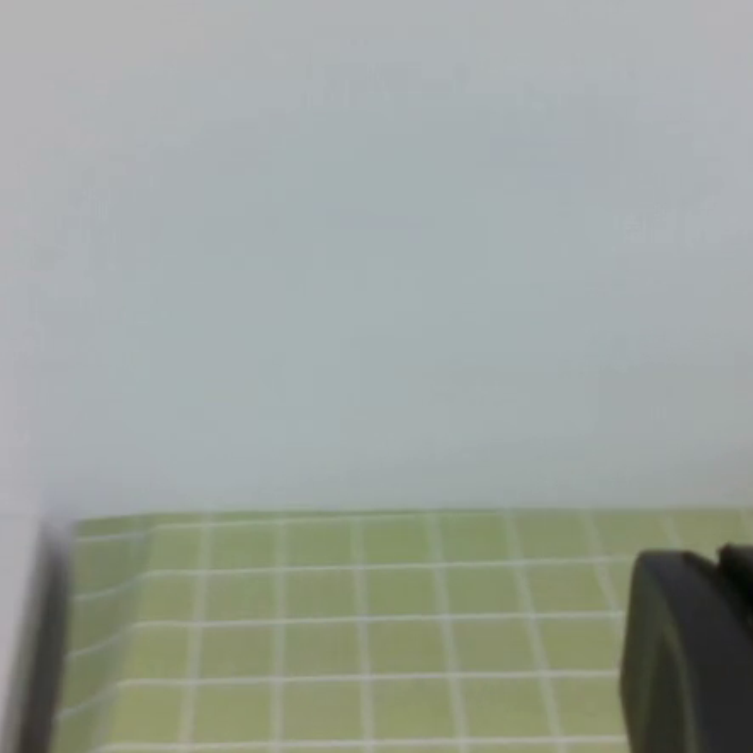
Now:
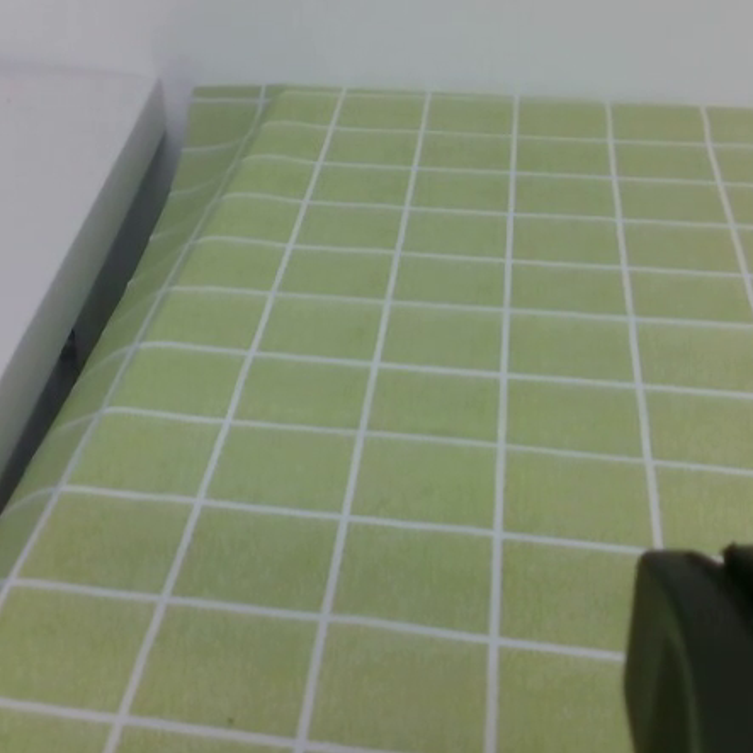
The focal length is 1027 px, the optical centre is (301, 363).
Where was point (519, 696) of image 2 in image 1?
out of view
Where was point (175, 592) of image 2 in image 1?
out of view
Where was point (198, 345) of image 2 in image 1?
out of view
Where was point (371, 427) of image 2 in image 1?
out of view
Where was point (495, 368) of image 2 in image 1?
out of view
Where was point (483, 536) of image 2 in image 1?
out of view
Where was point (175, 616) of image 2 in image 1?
out of view
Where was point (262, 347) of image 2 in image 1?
out of view
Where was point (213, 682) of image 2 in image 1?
out of view
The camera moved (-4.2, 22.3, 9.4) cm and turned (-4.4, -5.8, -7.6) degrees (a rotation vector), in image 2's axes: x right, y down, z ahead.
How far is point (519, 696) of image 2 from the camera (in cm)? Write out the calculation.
Match in image 1: out of view, so can't triangulate
Depth ≈ 25.6 cm
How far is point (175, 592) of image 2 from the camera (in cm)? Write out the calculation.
Match in image 1: out of view, so can't triangulate
Depth ≈ 27.9 cm
